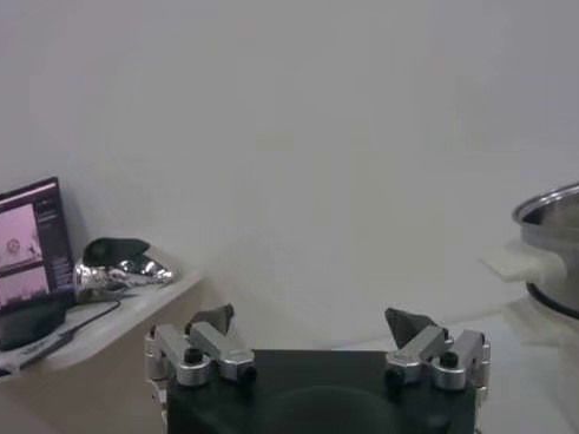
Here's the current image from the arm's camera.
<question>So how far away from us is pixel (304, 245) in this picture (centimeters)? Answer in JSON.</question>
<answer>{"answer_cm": 71.8}</answer>
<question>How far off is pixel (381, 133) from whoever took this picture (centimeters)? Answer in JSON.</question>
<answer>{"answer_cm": 67.0}</answer>
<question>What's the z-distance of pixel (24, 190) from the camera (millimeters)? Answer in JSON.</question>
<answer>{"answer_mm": 797}</answer>
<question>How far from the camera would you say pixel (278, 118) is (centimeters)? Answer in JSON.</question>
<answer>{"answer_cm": 70.3}</answer>
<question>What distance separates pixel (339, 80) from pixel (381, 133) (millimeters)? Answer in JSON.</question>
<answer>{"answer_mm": 119}</answer>
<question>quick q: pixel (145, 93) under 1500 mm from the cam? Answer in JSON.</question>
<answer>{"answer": true}</answer>
